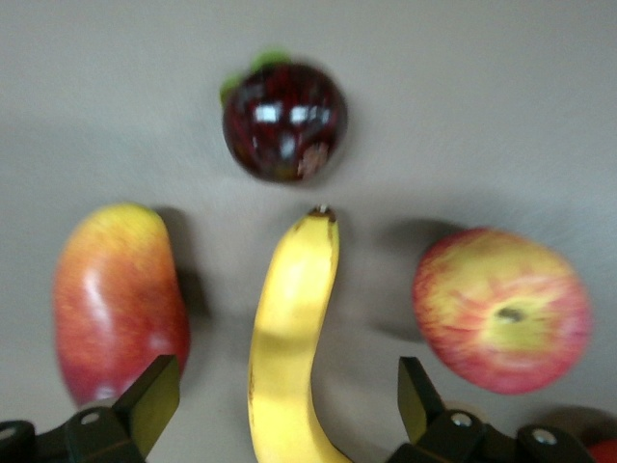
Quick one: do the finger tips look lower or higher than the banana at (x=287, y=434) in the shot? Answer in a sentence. The finger tips are higher in the shot.
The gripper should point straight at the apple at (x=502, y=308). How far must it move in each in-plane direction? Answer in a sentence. Lining up the fingers on the apple at (x=502, y=308) means moving them 8.9 cm right and 3.3 cm up.
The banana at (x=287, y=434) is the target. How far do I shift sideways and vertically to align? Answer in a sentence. Before approaching the banana at (x=287, y=434), the arm must first move 0.2 cm left and 4.5 cm down.
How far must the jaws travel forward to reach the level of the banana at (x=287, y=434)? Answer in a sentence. The fingertips would draw level with the banana at (x=287, y=434) after a forward move of 2.7 cm.
